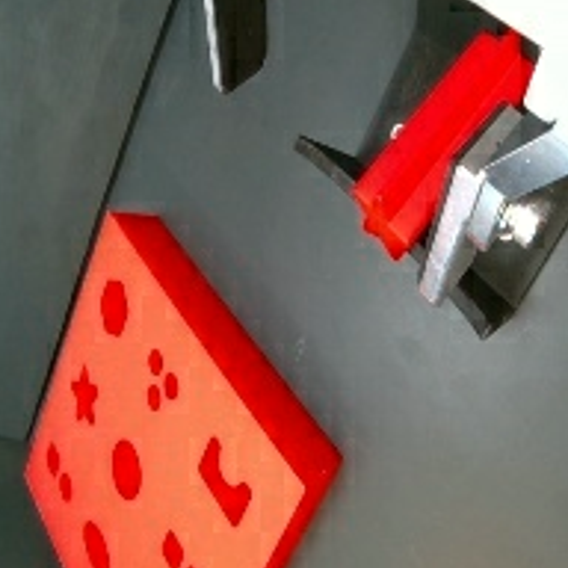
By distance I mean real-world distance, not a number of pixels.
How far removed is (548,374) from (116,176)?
383 mm

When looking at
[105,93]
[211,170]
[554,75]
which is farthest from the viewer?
[105,93]

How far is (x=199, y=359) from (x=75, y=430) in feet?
0.522

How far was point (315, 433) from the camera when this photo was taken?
0.321 m

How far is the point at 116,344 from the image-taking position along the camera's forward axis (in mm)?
374

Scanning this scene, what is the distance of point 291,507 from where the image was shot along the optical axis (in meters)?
0.283

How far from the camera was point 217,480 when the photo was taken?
0.328 metres

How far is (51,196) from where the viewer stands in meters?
0.443

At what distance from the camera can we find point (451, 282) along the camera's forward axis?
12.3 centimetres

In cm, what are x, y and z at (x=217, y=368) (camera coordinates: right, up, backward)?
(-4.4, -4.2, -31.4)

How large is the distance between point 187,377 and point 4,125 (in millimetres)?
253

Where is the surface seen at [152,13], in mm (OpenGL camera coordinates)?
(-113, 175, -391)

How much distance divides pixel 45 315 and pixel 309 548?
0.329 m

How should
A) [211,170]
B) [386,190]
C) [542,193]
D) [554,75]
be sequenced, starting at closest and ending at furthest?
[554,75] → [386,190] → [542,193] → [211,170]

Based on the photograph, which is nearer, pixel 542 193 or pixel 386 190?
pixel 386 190

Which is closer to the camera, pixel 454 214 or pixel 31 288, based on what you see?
pixel 454 214

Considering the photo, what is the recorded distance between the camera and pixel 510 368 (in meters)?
0.257

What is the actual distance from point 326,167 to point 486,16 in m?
0.102

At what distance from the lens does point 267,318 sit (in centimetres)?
35.1

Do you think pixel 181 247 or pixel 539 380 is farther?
pixel 181 247

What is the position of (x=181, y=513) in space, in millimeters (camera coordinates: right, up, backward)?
(-72, -122, -336)

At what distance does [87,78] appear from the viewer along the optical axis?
40.6cm

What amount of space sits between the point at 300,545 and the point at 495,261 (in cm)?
20.4
